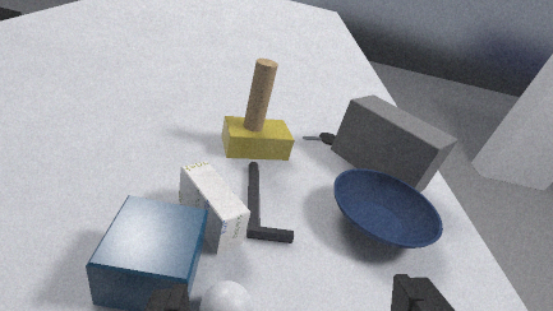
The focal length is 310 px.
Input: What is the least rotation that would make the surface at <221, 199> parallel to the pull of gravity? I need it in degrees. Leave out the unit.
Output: 90
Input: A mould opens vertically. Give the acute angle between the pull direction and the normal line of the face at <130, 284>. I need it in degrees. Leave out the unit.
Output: 90
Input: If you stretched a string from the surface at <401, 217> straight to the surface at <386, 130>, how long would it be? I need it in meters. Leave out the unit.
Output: 0.081
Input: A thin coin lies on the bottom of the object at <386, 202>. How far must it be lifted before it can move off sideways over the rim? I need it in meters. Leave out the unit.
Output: 0.020
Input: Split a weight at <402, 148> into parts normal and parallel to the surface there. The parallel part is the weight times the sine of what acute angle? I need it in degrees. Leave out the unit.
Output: 90
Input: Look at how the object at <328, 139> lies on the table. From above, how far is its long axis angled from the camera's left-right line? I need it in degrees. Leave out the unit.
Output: 17
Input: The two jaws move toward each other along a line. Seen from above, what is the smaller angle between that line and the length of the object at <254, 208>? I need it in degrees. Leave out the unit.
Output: 90
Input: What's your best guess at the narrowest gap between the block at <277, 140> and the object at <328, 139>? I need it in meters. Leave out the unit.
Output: 0.031
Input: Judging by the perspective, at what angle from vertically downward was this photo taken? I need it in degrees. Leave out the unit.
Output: 57
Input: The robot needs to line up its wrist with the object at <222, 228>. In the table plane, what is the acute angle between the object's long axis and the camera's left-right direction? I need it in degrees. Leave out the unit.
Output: 51
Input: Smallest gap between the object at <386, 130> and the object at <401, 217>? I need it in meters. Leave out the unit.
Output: 0.010
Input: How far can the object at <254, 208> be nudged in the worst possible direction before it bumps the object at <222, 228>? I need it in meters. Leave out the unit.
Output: 0.005
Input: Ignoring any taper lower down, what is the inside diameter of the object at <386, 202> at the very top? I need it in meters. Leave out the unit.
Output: 0.083
